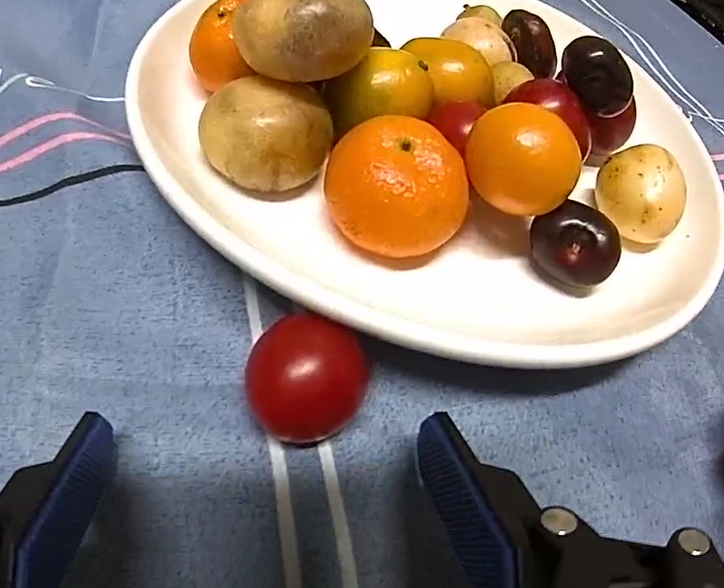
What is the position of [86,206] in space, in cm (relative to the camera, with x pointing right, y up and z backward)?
(-9.4, 3.1, -15.6)

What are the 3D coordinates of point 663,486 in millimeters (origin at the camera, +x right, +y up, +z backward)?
(100, -60, -136)

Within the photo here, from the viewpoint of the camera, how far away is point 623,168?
0.554ft

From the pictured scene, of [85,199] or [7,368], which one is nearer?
[7,368]

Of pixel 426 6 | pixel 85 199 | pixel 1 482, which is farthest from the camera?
pixel 426 6

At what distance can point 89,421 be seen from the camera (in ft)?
0.323

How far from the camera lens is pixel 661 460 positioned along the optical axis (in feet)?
0.462

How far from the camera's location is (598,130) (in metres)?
0.195

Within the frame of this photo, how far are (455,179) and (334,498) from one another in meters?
0.095

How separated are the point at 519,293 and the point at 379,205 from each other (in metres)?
0.058

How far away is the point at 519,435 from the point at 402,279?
0.060m

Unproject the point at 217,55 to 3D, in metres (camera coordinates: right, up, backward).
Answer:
(-0.050, 0.089, -0.168)

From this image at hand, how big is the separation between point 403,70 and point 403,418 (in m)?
0.114

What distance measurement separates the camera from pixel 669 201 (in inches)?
6.40

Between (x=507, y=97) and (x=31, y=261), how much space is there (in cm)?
18.4

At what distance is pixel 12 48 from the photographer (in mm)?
208

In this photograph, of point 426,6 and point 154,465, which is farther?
point 426,6

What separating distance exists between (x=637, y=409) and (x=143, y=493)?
0.153 metres

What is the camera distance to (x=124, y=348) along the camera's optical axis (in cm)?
13.4

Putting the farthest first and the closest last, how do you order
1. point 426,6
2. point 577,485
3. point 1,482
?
point 426,6
point 577,485
point 1,482

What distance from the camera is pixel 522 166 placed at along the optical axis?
0.140 m

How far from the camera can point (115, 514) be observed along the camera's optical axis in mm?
107
